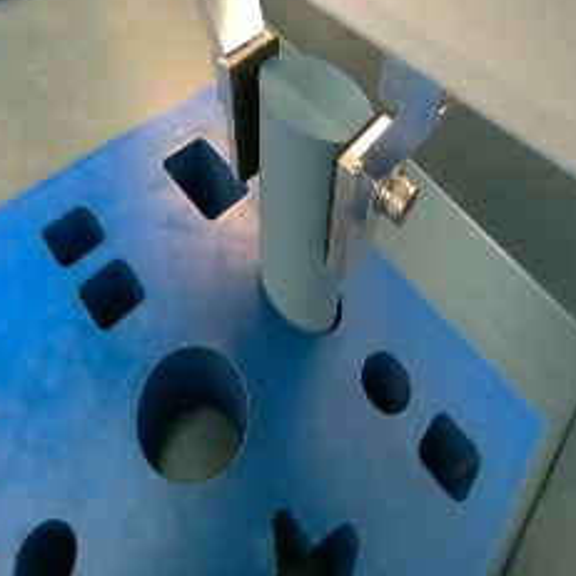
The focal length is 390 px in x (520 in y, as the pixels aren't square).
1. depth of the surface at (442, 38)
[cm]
7.0 cm.
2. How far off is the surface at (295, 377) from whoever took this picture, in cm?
16.5 cm.
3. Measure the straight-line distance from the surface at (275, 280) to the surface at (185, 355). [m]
0.046 m.
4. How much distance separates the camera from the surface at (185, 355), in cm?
16.7 cm.
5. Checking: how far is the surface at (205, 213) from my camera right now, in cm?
25.2 cm.
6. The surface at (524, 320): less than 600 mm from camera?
Yes.
